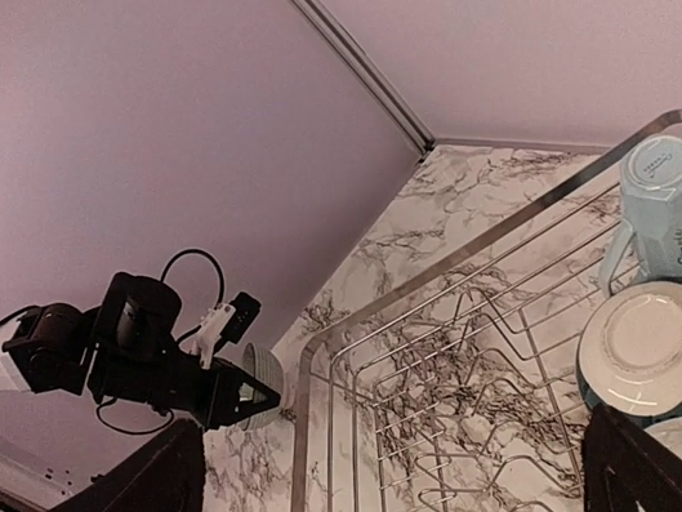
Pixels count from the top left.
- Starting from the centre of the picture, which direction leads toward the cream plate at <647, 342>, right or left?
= right
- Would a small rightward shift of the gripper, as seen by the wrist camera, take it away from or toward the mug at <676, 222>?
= toward
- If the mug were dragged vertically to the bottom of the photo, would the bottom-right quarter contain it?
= yes
